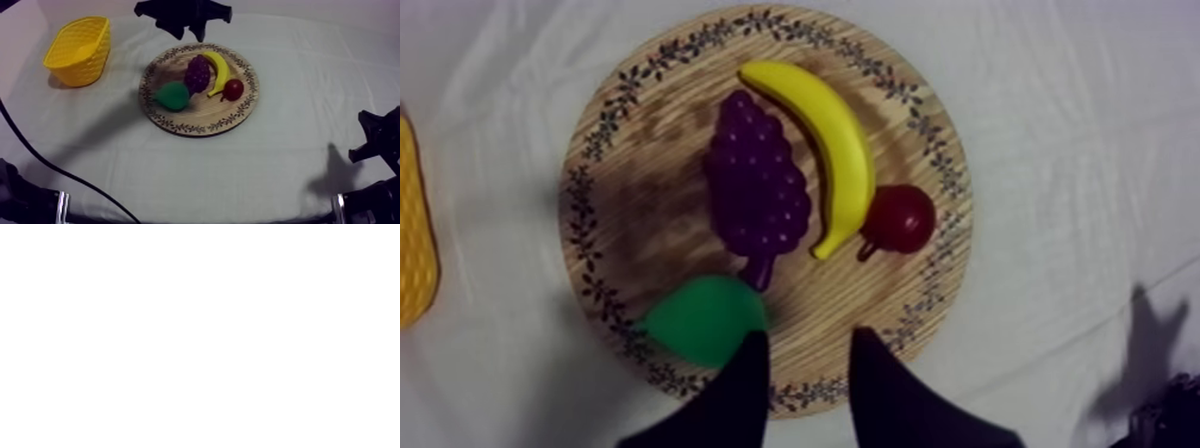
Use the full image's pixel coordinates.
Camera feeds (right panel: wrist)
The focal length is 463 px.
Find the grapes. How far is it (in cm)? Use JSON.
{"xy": [756, 184], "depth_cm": 30.5}
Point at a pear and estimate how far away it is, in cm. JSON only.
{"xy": [704, 321], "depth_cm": 30.4}
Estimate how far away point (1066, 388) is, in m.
0.38
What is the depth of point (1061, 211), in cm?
37.5
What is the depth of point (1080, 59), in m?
0.38
